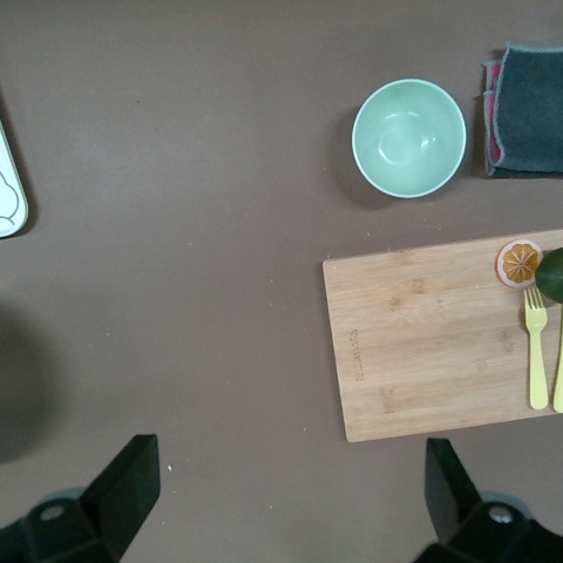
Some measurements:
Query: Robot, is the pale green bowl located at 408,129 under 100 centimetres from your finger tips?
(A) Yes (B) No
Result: A
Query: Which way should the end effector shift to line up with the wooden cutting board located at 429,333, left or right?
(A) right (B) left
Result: A
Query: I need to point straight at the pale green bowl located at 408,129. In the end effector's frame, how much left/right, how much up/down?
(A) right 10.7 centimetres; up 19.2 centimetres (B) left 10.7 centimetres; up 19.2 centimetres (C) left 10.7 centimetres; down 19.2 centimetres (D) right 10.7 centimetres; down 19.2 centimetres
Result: A
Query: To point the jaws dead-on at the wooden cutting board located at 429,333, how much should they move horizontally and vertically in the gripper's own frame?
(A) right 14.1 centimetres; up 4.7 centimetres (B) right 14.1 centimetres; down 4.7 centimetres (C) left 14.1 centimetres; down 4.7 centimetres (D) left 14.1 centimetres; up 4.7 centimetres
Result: B
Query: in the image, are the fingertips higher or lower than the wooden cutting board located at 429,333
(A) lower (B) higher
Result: A
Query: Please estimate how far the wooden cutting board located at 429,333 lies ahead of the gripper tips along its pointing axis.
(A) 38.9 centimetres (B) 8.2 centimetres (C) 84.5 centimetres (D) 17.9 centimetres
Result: A
